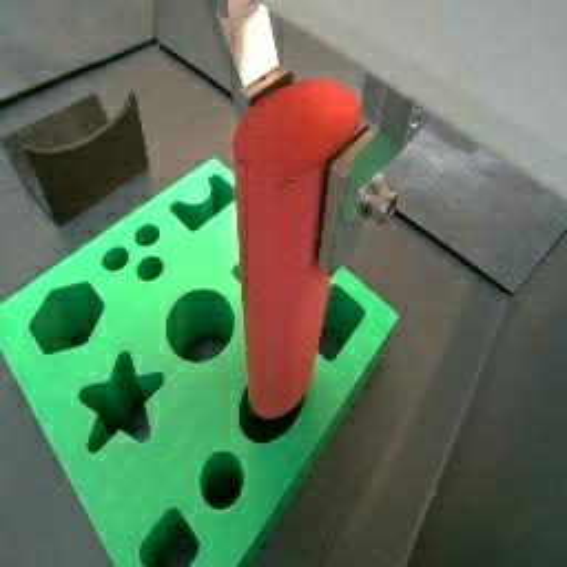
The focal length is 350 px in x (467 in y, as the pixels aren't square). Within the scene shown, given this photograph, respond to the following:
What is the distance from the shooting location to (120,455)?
0.708ft

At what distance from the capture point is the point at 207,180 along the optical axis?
0.35 metres

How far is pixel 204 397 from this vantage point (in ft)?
0.78

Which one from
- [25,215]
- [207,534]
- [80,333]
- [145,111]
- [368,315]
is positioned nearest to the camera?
[207,534]

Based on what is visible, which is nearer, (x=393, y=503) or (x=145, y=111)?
(x=393, y=503)

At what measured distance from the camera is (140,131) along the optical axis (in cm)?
41.0

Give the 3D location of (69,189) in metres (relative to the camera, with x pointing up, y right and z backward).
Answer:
(0.078, -0.223, -0.370)

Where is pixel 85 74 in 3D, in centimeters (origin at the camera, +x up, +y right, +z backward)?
(25.2, -30.4, -54.5)

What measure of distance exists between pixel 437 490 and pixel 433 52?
26.6 cm

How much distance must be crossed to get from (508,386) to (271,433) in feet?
0.62

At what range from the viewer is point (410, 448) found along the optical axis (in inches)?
11.06

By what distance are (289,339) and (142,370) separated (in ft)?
0.44

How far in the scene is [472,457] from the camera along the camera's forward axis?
25.3 cm

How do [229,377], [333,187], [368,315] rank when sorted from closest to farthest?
[333,187]
[229,377]
[368,315]

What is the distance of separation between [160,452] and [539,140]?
0.22 metres

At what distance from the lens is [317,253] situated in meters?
0.14

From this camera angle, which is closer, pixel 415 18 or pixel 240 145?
pixel 415 18

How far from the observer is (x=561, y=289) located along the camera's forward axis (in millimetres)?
287

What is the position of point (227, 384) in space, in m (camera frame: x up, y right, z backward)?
(-0.052, -0.035, -0.245)

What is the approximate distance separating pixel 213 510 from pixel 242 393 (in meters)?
0.06

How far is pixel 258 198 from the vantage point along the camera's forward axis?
4.75 inches

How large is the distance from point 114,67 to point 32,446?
1.558ft

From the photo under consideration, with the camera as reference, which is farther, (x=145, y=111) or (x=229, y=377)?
(x=145, y=111)
